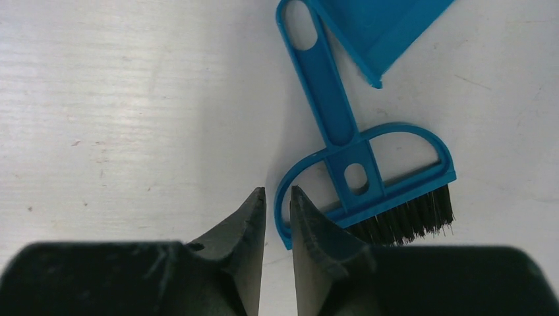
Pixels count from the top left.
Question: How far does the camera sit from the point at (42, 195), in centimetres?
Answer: 15.2

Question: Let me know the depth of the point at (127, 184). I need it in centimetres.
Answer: 15.3

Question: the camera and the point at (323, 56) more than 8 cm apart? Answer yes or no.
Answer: yes

